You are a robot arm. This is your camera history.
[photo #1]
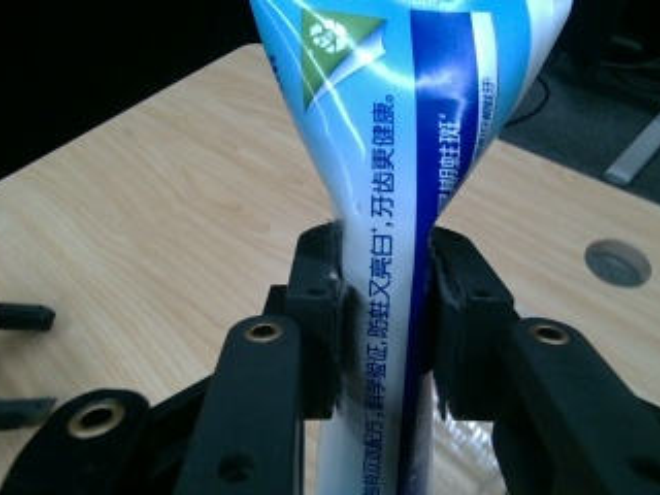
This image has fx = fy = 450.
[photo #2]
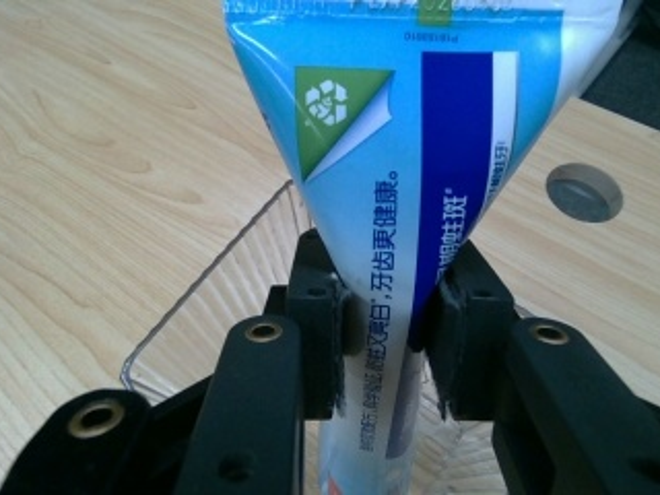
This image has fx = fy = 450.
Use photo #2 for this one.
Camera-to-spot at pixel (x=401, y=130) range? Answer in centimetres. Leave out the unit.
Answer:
6.9
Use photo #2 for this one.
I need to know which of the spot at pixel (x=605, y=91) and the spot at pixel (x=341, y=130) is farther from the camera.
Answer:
spot at pixel (x=605, y=91)
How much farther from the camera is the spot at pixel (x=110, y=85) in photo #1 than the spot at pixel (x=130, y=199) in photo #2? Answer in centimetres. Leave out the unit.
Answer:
48.9
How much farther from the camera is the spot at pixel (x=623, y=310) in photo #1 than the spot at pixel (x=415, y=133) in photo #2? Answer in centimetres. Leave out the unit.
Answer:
26.2
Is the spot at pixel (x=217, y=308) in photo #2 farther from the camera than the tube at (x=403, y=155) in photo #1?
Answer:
Yes
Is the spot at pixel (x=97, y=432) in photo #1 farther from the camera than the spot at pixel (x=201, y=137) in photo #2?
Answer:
No
